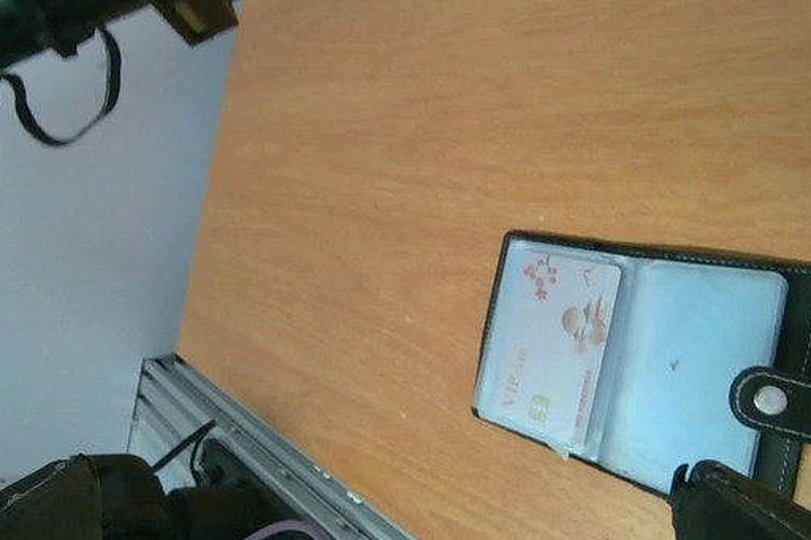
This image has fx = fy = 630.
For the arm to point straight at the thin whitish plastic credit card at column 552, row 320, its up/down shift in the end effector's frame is 0.08 metres down.
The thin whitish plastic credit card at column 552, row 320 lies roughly 0.23 metres from the fingertips.
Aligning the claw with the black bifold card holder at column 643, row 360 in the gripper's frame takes 0.11 metres right and 0.08 metres down.
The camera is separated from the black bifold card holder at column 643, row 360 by 0.27 metres.
